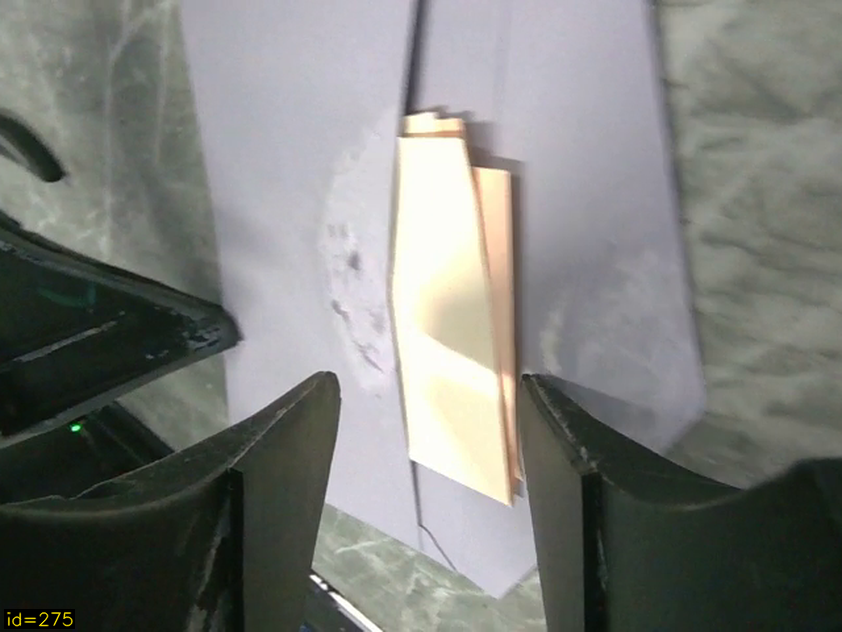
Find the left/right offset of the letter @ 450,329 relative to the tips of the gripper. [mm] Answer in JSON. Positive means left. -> {"left_mm": -6}
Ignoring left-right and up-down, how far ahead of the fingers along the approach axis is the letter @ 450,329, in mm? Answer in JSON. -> {"estimate_mm": 18}
